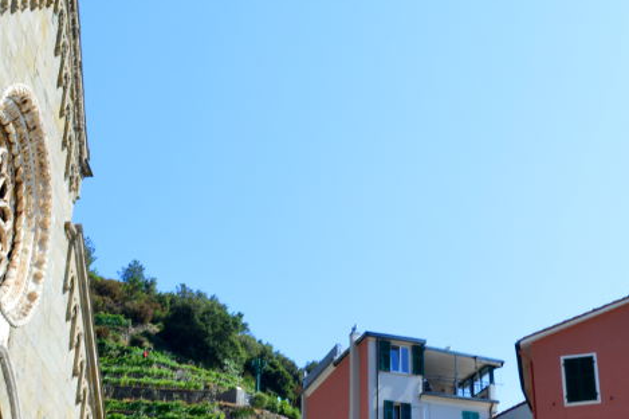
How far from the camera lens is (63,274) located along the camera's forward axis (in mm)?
15714

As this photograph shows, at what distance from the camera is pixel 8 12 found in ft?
44.3

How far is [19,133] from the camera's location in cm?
1468

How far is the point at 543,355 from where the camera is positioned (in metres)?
28.1

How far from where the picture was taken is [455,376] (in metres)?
42.4

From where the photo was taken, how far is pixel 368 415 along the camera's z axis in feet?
122

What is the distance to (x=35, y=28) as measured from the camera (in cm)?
1465

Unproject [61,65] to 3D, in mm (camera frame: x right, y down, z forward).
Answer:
(-3374, -1923, 15839)

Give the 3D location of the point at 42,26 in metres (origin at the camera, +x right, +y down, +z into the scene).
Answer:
(-3.41, -2.30, 14.94)

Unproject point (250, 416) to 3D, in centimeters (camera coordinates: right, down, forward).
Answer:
(-431, 1407, 7716)

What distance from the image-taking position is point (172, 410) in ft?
241

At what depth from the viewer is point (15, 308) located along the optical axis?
13.8 meters
